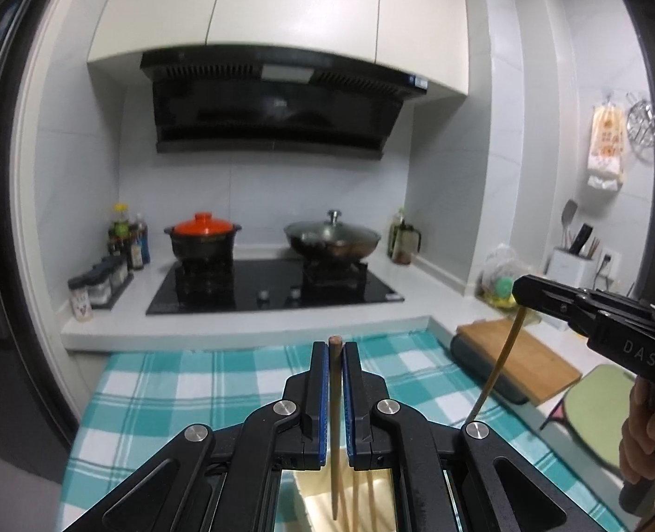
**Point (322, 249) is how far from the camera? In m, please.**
about 0.837 m

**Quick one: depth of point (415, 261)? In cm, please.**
about 119.7 cm

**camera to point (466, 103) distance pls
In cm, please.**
about 82.7 cm

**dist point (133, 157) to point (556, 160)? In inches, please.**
about 60.1 in

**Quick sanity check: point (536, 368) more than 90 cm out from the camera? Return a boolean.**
false

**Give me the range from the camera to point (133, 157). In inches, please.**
about 34.6 in

